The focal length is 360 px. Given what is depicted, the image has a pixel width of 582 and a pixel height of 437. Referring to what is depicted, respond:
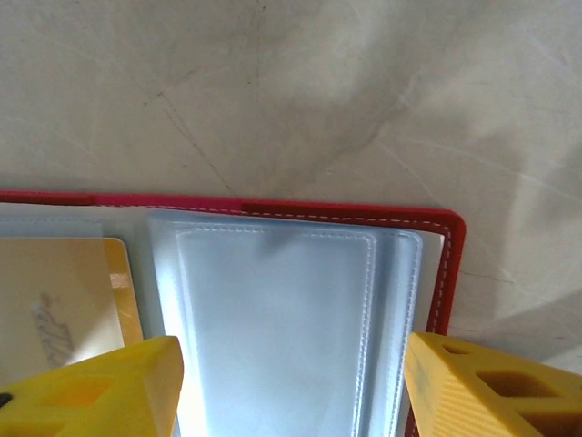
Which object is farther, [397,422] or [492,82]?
[397,422]

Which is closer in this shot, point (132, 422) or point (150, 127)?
point (132, 422)

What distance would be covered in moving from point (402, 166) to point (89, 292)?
0.10 m

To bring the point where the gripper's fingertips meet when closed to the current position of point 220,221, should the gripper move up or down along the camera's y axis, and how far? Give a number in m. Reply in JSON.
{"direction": "up", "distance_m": 0.035}

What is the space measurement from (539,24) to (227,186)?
8.2 centimetres

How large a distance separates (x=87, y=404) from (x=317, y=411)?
0.07m

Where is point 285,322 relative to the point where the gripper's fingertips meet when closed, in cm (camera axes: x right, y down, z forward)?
(-0.2, -0.6, 0.7)

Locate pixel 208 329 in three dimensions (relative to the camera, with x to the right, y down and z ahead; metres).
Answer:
(-0.023, 0.032, 0.104)

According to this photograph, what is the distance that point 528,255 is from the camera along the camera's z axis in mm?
95

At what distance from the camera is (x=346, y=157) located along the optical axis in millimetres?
92

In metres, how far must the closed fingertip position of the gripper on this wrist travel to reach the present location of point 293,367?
0.01

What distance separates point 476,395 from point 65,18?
123 mm

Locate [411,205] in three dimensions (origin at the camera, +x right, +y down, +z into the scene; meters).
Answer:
(0.033, -0.004, 0.094)

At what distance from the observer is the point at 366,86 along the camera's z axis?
86 mm

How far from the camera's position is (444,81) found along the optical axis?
0.08 m

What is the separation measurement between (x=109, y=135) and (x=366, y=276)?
0.08m

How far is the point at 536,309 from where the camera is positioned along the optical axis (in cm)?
10.0

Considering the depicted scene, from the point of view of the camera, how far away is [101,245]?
10.0cm

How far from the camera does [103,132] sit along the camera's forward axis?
0.323 ft

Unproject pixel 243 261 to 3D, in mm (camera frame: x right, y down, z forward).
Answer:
(-12, 11, 95)

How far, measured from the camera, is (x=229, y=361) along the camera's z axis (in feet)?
0.35

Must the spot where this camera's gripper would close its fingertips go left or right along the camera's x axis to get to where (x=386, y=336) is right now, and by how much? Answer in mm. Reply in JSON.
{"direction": "right", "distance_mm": 26}

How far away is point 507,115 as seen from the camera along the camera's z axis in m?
0.08
